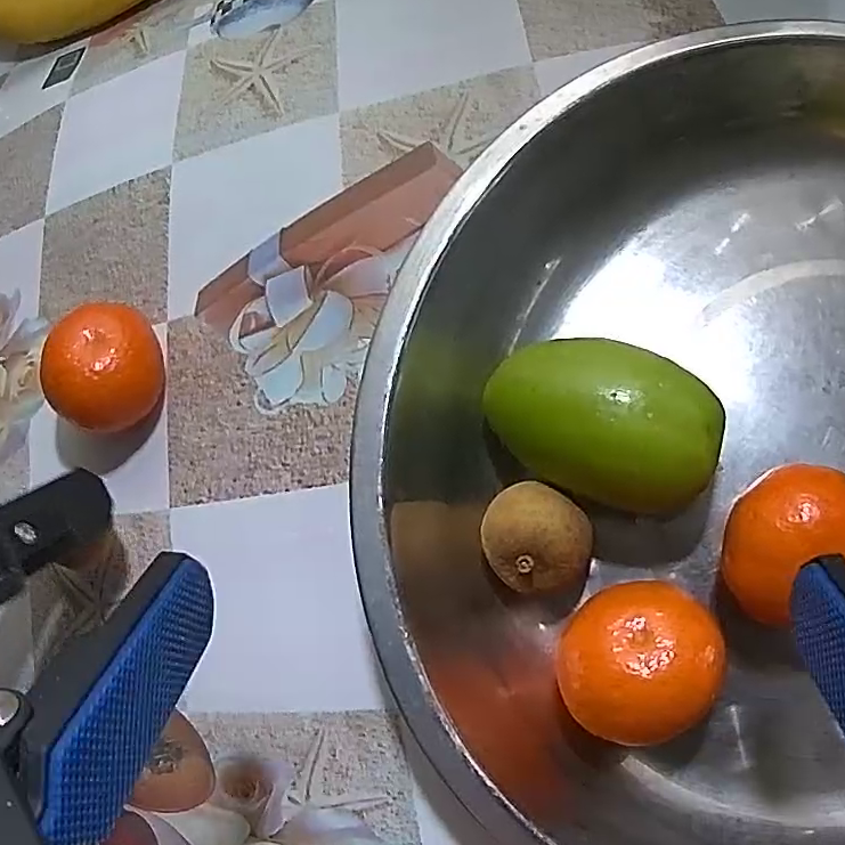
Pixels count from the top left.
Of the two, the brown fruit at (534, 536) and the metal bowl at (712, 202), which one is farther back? the metal bowl
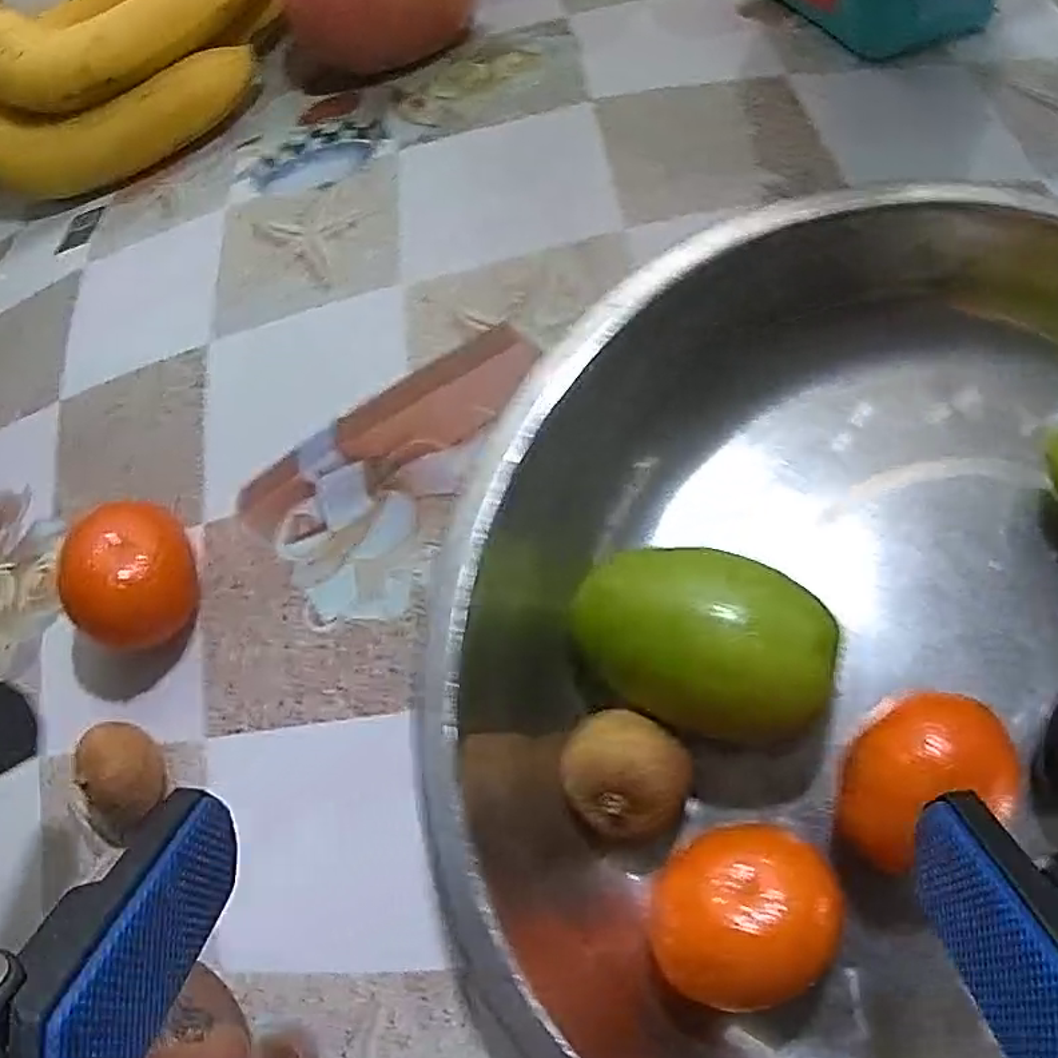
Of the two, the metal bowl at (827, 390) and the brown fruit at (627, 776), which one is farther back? the metal bowl
